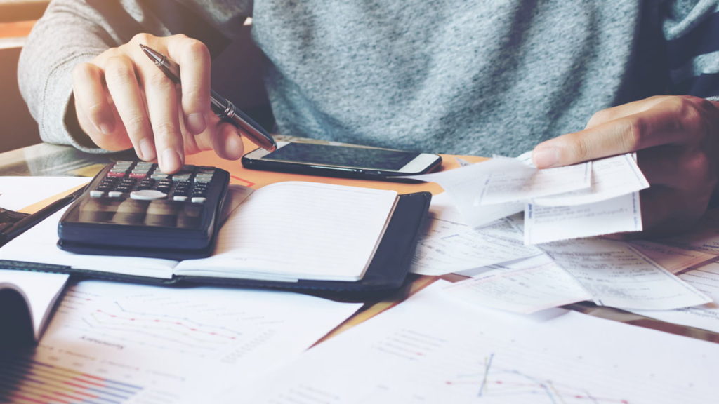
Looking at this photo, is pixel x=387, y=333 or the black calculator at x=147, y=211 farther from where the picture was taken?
the black calculator at x=147, y=211
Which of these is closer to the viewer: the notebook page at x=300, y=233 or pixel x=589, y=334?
pixel x=589, y=334
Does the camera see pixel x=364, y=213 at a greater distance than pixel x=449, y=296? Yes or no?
yes
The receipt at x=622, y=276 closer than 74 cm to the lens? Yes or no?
yes
